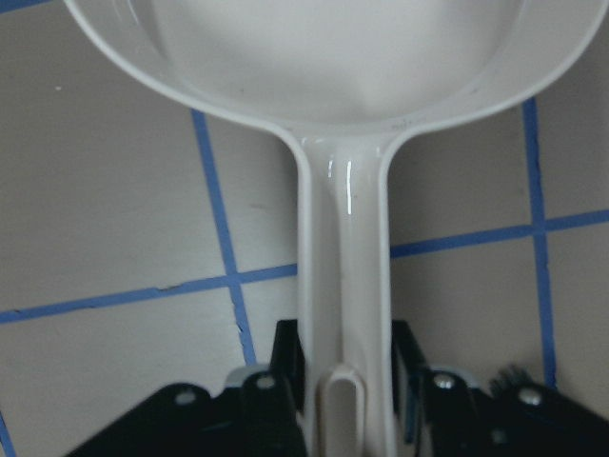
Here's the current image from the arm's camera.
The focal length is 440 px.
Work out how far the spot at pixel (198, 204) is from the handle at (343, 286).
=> 0.214 m
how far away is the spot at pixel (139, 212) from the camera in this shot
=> 0.345 m
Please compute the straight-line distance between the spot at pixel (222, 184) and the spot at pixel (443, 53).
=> 0.187 m
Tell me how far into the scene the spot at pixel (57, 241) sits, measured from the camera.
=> 0.352 m
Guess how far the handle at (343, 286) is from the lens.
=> 0.155 m
